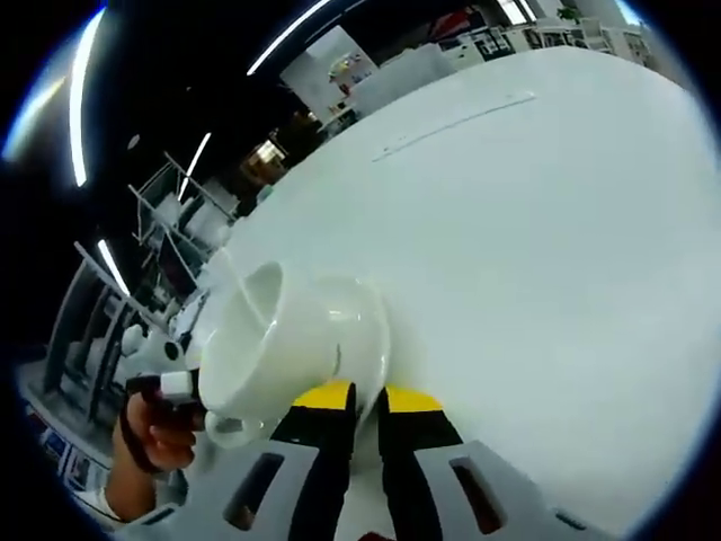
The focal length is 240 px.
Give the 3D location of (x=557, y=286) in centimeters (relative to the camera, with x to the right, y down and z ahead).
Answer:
(9.9, 0.7, 9.4)

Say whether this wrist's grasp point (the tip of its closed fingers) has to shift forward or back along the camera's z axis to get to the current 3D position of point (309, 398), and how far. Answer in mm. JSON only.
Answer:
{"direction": "back", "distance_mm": 39}

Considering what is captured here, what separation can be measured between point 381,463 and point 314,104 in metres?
5.747

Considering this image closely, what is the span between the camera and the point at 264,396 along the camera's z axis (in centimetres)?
10.1

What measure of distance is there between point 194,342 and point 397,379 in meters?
0.572

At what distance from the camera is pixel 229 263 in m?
0.667

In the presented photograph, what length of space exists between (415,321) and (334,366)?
5.7 cm

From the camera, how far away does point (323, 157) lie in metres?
0.710

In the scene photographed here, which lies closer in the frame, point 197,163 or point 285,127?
point 197,163

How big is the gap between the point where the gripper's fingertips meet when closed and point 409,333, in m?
0.026

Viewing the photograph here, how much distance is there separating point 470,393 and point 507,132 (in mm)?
259

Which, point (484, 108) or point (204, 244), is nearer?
point (484, 108)

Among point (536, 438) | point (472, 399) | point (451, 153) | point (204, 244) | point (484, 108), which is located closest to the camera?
point (536, 438)

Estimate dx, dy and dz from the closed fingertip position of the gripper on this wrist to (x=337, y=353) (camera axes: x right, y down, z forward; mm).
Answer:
(-29, -5, 14)

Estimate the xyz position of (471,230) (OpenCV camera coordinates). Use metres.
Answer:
(0.074, -0.030, 0.155)

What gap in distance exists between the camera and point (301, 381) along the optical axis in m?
0.115

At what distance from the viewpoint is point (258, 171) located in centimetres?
436.7

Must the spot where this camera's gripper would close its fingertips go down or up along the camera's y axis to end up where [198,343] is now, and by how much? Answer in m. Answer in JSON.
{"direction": "down", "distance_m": 0.107}

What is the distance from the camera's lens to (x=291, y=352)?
0.110m

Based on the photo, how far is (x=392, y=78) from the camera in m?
0.740

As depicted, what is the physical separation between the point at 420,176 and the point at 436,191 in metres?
0.046

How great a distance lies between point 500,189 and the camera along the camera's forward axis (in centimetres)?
15.8

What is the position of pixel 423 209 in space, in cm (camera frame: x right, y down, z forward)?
(5.1, -5.7, 20.5)

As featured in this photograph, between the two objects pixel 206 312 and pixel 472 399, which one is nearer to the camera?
pixel 472 399

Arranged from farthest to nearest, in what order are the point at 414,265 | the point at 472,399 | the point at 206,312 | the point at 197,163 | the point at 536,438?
the point at 197,163
the point at 206,312
the point at 414,265
the point at 472,399
the point at 536,438

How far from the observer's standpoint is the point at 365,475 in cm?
9.3

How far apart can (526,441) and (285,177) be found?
118.9cm
